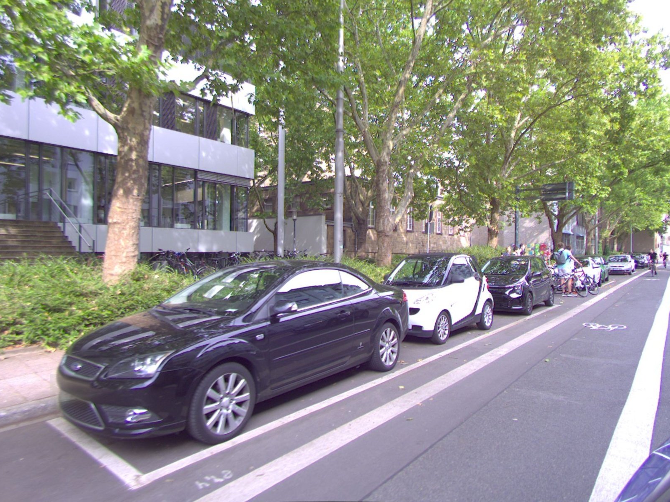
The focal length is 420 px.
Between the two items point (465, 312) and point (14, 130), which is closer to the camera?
point (465, 312)

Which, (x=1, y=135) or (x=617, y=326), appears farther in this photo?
(x=1, y=135)

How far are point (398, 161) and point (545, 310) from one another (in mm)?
7766

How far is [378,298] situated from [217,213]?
20.1 metres

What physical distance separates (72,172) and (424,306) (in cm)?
1829

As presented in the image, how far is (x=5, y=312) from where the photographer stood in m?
5.43

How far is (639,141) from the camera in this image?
75.7 ft

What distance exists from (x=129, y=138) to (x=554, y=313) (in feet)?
33.5

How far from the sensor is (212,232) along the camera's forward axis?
22.6 metres

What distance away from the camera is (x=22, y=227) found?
492 inches

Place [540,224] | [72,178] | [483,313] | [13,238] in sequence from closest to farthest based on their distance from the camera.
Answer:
[483,313] < [13,238] < [72,178] < [540,224]

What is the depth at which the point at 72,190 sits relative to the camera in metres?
18.6

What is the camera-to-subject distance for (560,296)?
1458cm

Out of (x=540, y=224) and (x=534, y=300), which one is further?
(x=540, y=224)

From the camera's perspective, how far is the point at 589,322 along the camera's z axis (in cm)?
903

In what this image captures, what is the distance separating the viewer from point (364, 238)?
28.3 metres

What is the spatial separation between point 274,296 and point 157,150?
740 inches

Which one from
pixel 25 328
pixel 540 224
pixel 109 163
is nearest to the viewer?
pixel 25 328

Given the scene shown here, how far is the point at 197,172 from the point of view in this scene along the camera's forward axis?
72.4 feet

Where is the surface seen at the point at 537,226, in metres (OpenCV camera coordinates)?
(25.71, -3.03, 52.90)

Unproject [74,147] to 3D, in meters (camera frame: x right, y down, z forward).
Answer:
(-11.06, -4.24, 17.55)

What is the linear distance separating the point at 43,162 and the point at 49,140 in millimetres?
1768

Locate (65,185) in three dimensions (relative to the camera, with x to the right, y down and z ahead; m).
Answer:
(-11.99, -2.80, 18.41)
